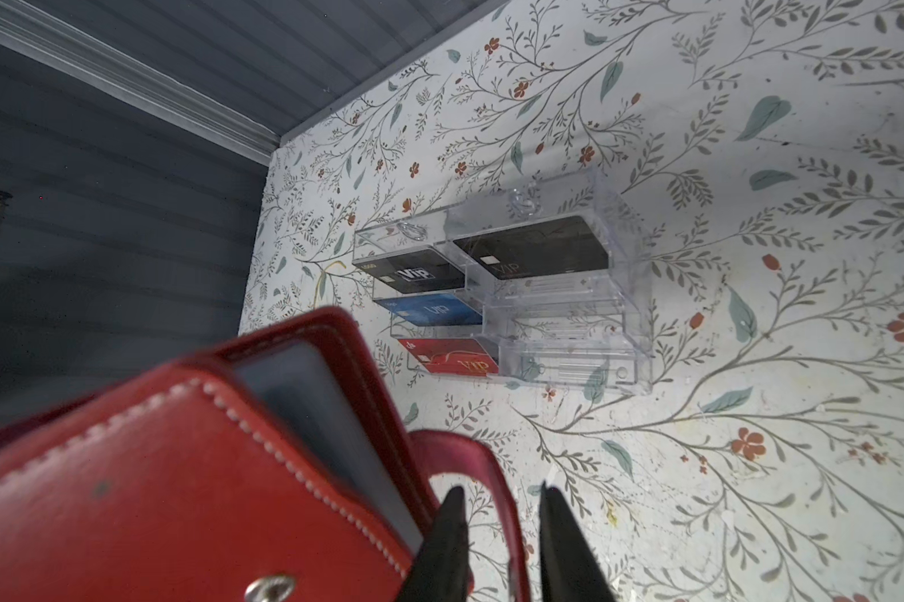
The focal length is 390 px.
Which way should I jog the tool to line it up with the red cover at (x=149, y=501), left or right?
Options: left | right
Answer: left
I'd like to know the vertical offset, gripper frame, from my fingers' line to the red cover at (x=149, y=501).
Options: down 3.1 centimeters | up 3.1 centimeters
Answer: up 3.1 centimeters
